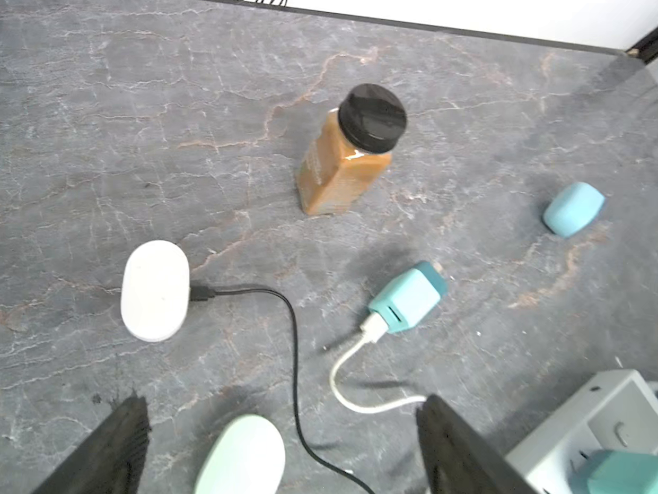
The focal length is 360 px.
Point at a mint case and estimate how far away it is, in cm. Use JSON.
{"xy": [240, 468], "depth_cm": 19.7}
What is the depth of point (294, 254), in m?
0.285
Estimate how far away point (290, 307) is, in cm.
26.2
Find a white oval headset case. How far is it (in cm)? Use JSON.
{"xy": [154, 289], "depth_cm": 22.5}
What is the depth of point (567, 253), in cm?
35.6
